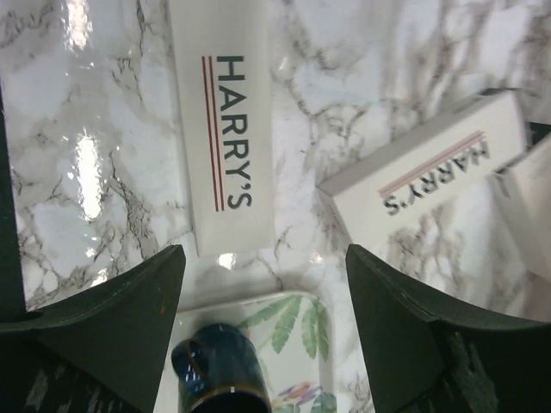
Input: Forward gap along the tool axis between gripper tips and the leaf-patterned tray @ (287, 324) in cm?
Output: 3.8 cm
Input: Where's the leaf-patterned tray @ (287, 324) relative to the claw, left or right?
Output: Right
